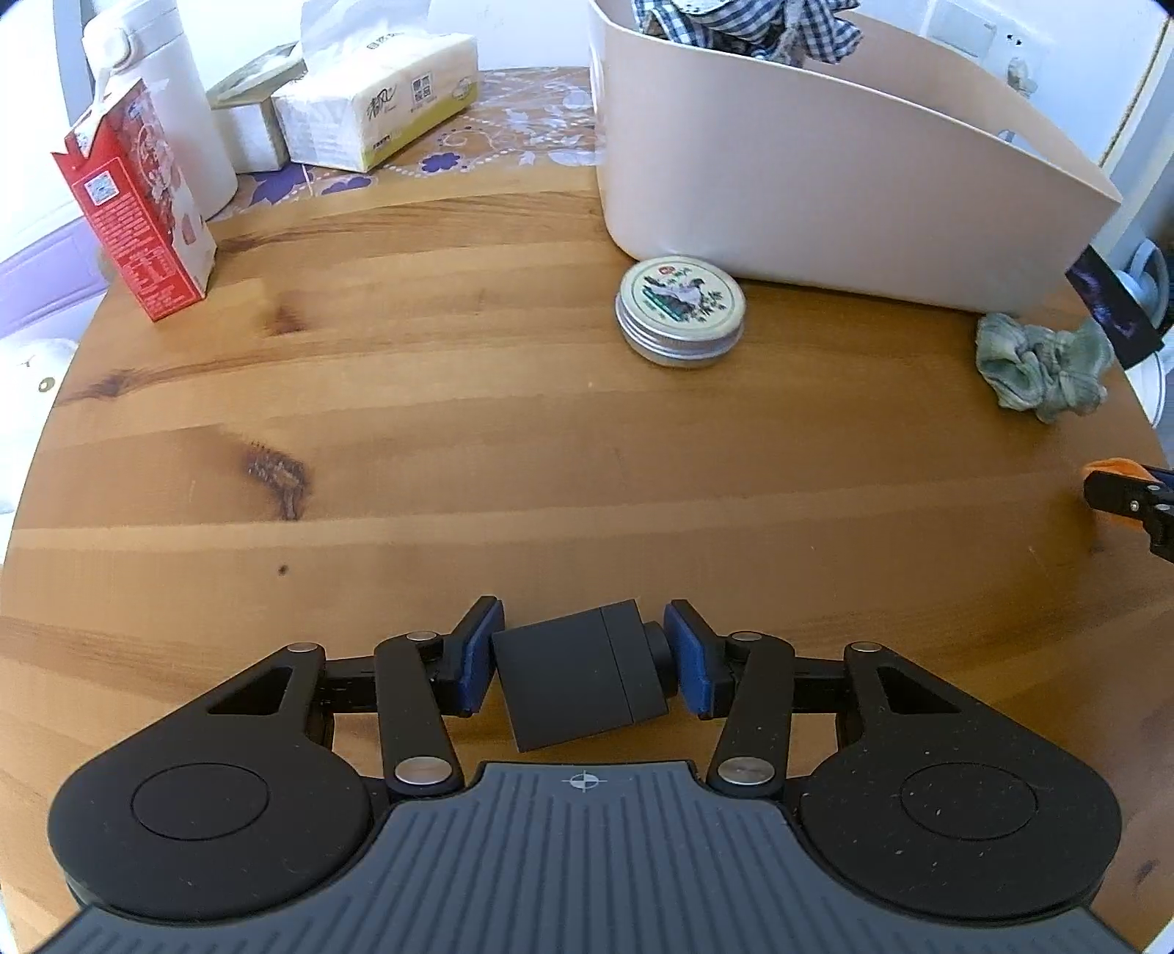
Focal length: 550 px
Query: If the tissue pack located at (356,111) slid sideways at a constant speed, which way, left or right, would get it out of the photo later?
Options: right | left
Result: right
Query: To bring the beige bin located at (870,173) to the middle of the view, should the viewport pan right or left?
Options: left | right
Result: right
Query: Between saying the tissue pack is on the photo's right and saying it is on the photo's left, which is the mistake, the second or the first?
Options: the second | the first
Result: the first
